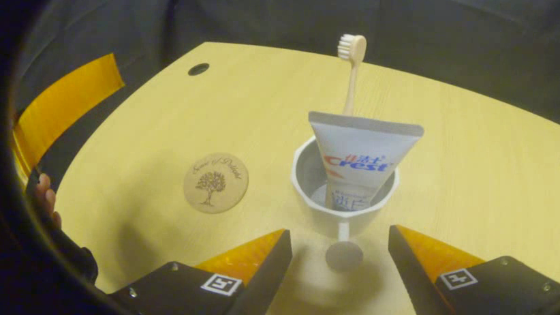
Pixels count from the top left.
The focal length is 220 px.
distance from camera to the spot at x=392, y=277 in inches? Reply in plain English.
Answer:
Seen from the camera, the spot at x=392, y=277 lies at a depth of 6.4 inches.
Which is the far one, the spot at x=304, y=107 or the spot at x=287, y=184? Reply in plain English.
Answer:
Of the spot at x=304, y=107 and the spot at x=287, y=184, the more remote from the camera is the spot at x=304, y=107.
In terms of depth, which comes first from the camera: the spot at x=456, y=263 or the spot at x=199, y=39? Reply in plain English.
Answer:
For the spot at x=456, y=263 versus the spot at x=199, y=39, closer to the camera is the spot at x=456, y=263.
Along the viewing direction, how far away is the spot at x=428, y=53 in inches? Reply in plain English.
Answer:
The z-distance from the camera to the spot at x=428, y=53 is 13.1 inches.
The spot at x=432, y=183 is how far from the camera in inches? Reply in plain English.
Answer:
The spot at x=432, y=183 lies at roughly 8.3 inches from the camera.
